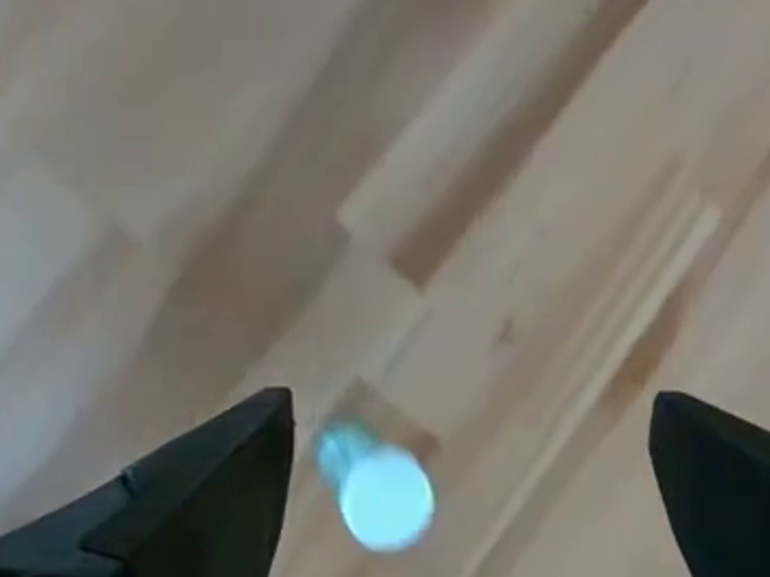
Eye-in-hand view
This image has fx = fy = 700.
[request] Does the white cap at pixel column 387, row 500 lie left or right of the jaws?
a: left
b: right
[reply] a
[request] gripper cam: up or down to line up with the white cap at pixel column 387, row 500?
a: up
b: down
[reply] b
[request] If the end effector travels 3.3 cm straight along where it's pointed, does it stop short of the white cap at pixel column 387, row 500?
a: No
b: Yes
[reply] b
